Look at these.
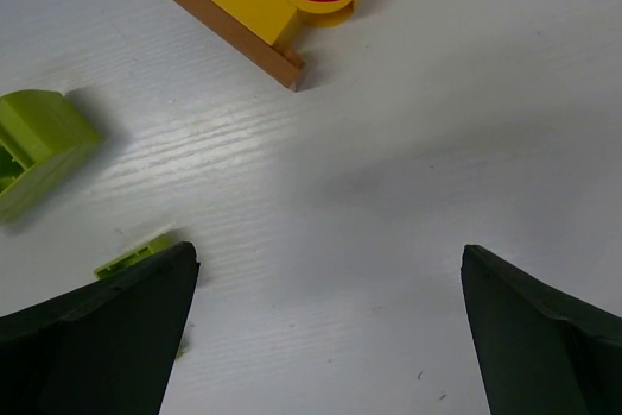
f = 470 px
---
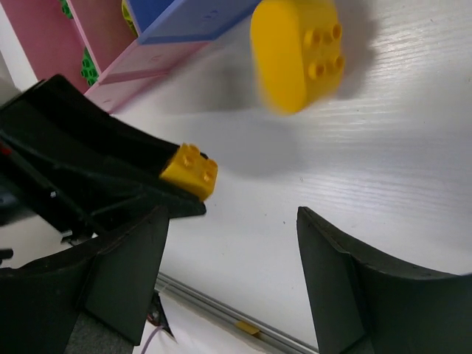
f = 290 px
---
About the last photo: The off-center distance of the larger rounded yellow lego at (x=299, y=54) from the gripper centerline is 0.04 m to the right.
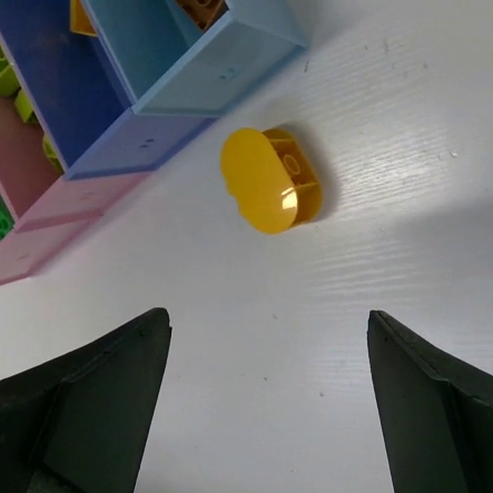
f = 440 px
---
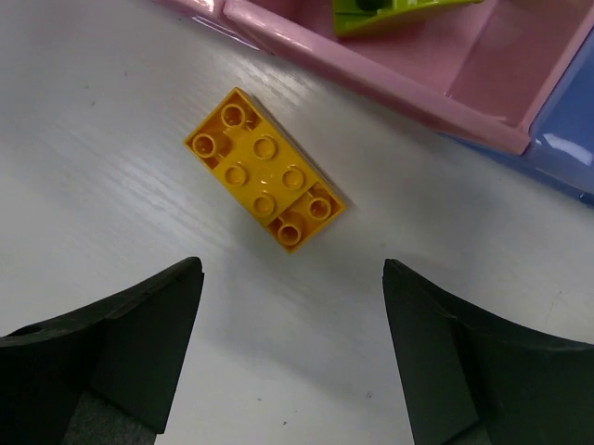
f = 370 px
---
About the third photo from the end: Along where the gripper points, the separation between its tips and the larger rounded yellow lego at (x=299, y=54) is 0.07 m.
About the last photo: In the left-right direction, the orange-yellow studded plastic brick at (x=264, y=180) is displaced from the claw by 0.01 m to the left.
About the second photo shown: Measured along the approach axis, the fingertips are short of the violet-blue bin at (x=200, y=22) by 0.13 m.
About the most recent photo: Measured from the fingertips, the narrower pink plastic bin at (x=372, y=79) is 0.09 m away.
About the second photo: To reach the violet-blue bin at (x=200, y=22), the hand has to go left.
